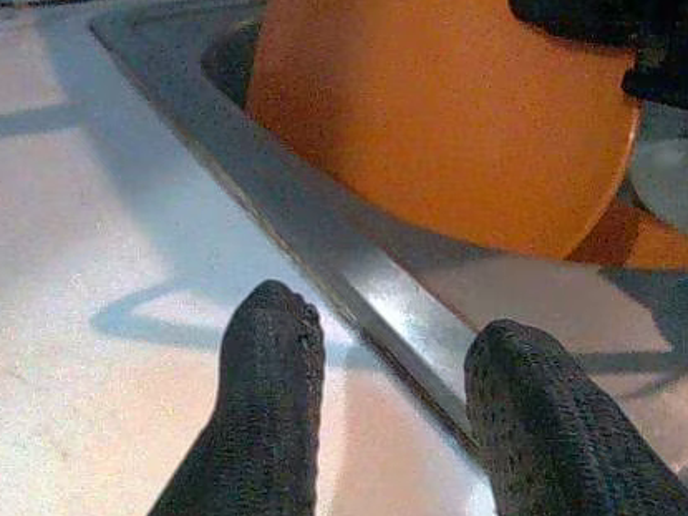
In this image, which is closer: point <111, 128> or point <262, 258>?
point <262, 258>

Judging from the image, how far is point <241, 203> from point <665, 87>?
roughly 14.7 cm

I want to know how far point <420, 42> is from the camera.
roughly 31.2 cm

Please tell me the depth of point <541, 480> as seen from the camera.
roughly 6.9 cm

Check: point <355, 500> nearer than 29 cm to camera? Answer yes or no.
yes

What's the range from the camera to point <241, 203>?
roughly 22.8 cm

Determine whether point <665, 87> is located at a distance greater than 9.9 cm from the camera. Answer yes or no.
yes

